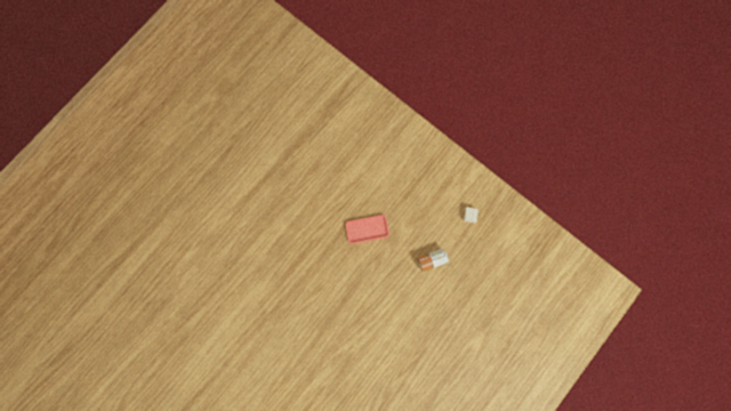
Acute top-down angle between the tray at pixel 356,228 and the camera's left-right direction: 11 degrees
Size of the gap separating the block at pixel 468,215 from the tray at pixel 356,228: 17cm
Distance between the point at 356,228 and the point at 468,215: 25cm
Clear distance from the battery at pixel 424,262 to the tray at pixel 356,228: 8cm
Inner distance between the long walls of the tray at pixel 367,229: 5cm
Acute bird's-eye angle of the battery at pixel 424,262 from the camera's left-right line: 21 degrees
